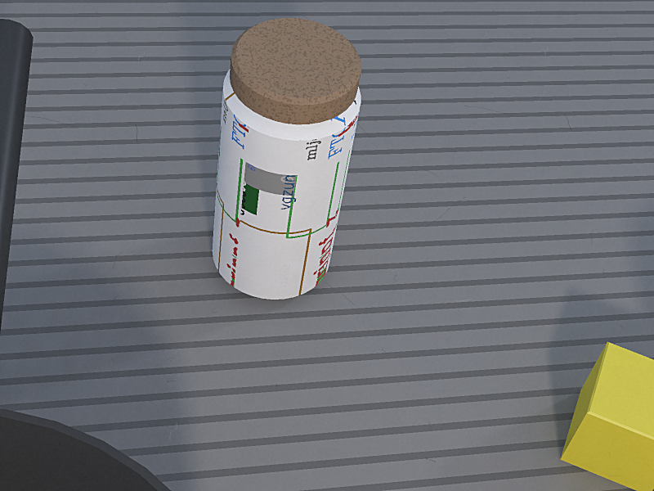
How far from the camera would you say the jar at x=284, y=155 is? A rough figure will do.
467 mm
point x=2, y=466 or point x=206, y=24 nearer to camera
point x=2, y=466
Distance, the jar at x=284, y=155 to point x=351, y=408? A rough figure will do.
128 mm
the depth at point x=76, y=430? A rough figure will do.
361 mm
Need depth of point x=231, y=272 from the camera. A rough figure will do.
539 mm
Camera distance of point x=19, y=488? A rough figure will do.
395 mm
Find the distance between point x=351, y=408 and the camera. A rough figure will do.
515 mm
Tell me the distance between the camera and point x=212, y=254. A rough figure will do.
556 mm
